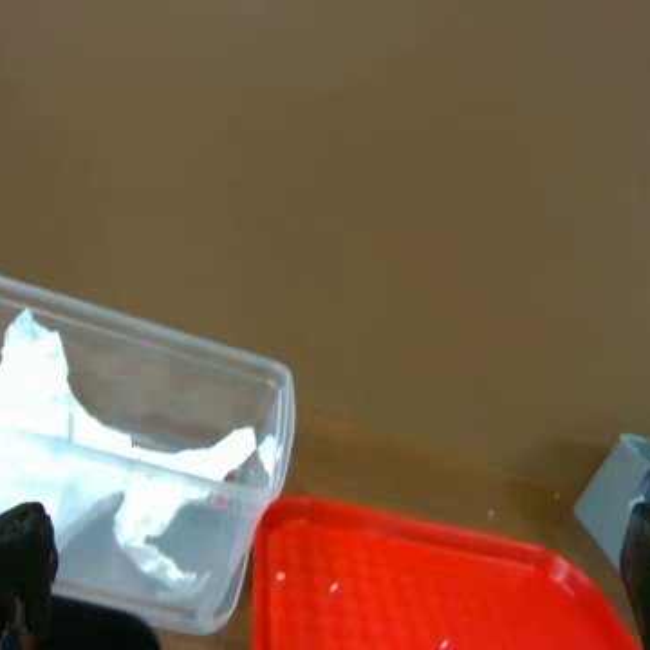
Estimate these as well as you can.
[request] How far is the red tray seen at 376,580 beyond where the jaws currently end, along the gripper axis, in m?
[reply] about 0.233 m
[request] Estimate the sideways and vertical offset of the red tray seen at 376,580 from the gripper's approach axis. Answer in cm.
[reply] right 2.4 cm / down 28.5 cm
